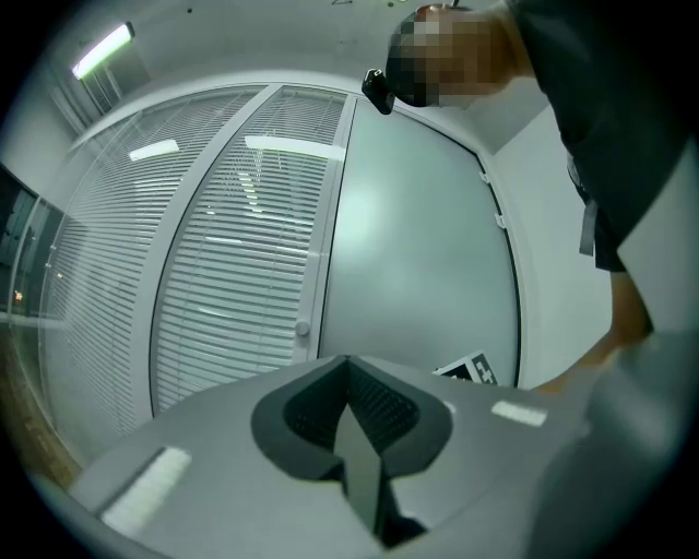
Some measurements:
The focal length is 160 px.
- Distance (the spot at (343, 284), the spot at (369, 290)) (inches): 2.8
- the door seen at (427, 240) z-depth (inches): 20.0
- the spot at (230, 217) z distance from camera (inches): 15.1
